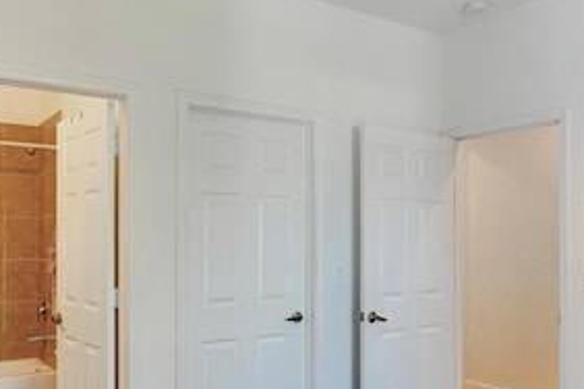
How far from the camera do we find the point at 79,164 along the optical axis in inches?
136

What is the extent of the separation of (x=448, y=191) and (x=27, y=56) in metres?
2.60

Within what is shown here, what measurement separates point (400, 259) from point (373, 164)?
63 centimetres

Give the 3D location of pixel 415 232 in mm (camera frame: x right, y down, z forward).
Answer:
(801, 250, 3850)

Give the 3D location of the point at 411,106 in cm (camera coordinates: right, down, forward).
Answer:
(81, -58, 406)

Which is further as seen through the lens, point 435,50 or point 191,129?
point 435,50

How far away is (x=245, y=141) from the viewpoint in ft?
11.3

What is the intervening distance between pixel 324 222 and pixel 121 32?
1.50m

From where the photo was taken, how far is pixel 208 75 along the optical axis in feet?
10.7

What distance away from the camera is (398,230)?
377cm

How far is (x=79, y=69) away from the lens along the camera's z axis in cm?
292

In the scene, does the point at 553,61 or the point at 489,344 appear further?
the point at 489,344

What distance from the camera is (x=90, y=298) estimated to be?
3.29 meters

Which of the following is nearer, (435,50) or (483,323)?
(435,50)

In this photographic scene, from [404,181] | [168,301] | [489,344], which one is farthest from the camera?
[489,344]

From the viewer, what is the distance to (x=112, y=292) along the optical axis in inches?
121

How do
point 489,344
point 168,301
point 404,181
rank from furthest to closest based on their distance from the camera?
point 489,344 > point 404,181 > point 168,301

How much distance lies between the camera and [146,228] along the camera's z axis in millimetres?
3047

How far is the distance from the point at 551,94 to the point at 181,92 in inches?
82.2

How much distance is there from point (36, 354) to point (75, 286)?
1.76 meters

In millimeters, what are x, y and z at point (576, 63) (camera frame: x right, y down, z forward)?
(1602, -733, 3336)

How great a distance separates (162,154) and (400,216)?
153 cm

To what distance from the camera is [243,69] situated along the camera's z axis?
3.39 metres
